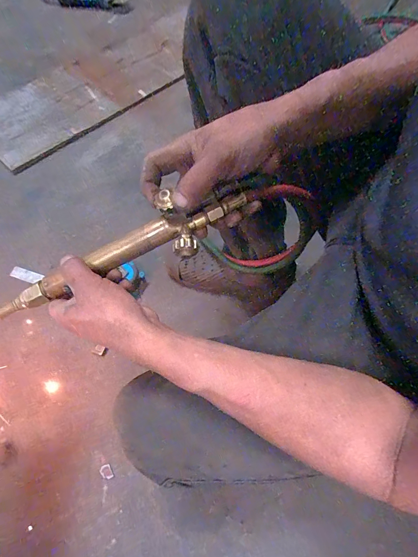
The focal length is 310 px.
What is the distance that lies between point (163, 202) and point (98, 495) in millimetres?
498

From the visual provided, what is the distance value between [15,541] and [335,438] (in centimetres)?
53.6

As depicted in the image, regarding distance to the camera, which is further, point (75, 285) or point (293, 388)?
point (75, 285)

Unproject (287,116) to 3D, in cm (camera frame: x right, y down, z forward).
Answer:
(6.9, -14.5, 31.6)

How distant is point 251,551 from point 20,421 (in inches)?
18.58

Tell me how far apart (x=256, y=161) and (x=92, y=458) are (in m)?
0.536

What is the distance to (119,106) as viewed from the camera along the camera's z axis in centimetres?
109.3

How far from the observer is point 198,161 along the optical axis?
1.018 ft

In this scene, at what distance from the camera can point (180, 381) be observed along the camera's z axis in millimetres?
271

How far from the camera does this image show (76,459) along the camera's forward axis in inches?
19.74

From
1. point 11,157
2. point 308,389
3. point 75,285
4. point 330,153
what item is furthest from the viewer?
point 11,157

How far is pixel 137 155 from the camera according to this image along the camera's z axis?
0.956m

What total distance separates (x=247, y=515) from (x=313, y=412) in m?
0.373

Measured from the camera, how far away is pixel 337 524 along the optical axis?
48.8 cm

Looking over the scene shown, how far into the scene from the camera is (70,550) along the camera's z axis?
1.405ft

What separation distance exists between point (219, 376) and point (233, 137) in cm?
21.6

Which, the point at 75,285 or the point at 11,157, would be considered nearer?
the point at 75,285

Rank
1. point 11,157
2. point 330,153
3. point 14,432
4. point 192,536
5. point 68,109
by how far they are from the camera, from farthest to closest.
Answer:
point 68,109
point 11,157
point 14,432
point 192,536
point 330,153

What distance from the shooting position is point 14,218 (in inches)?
30.49

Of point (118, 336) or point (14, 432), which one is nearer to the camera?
point (118, 336)

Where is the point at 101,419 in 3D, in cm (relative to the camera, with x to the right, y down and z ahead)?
(-20.5, 26.9, 54.1)

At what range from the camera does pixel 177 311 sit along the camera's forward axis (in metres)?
0.696

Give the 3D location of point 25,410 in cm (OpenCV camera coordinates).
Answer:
(-36.2, 25.9, 54.6)
